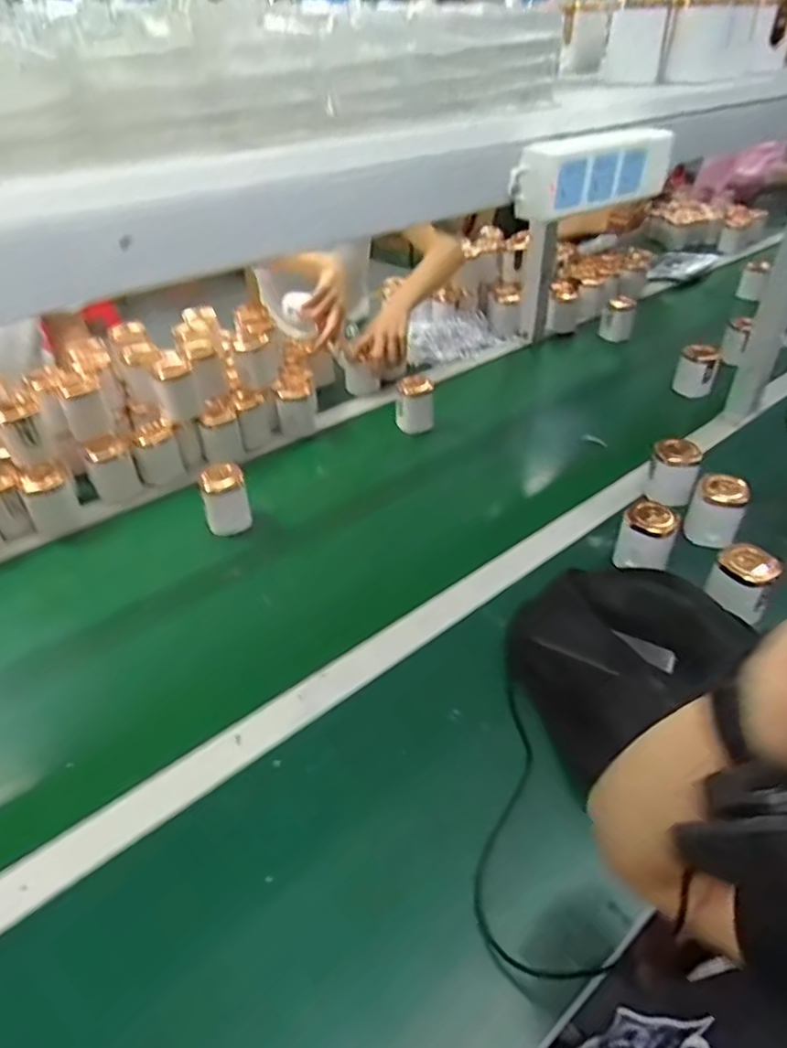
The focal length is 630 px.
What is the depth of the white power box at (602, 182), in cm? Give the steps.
Edges: (514, 188), (670, 160)
True size ≈ 13.7 cm
Size in the image = √((670 − 514)² + (188 − 160)²) = 158 px
Distance = focal length × true size ÷ size in the image = 630 × 13.7 ÷ 158 = 54.6 cm
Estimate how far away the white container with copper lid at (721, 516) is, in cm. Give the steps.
Edges: (730, 475), (702, 547)
True size ≈ 9.6 cm
Size in the image = √((730 − 702)² + (547 − 475)²) = 77 px
Distance = focal length × true size ÷ size in the image = 630 × 9.6 ÷ 77 = 78.5 cm
